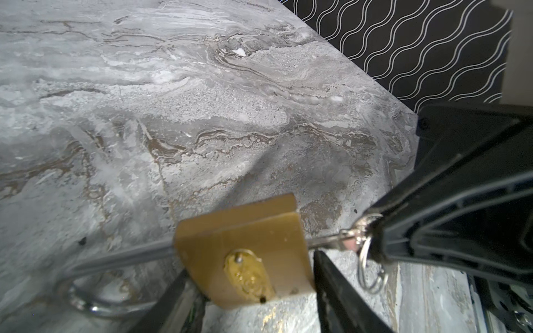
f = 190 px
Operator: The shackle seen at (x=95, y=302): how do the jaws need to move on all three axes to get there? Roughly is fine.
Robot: The fingertips need to go 87 mm to the left, 21 mm down and 5 mm back.
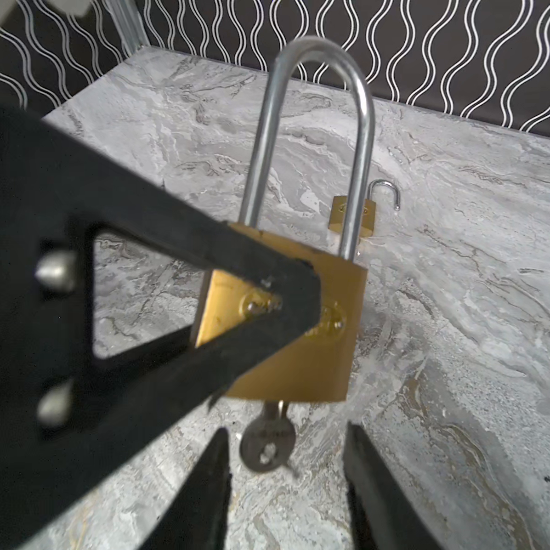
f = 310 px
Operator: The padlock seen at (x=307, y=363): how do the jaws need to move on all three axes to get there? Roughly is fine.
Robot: The fingertips need to go 7 mm to the right, 19 mm up and 12 mm forward.
